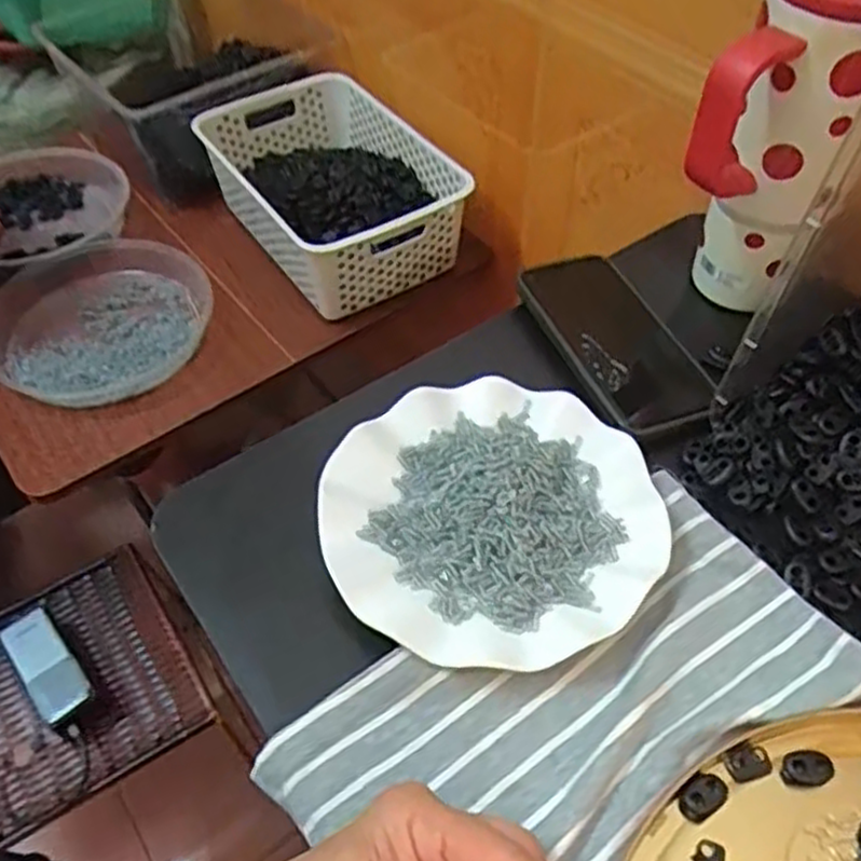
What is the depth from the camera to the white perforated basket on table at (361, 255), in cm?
91.2
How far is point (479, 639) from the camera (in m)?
0.43
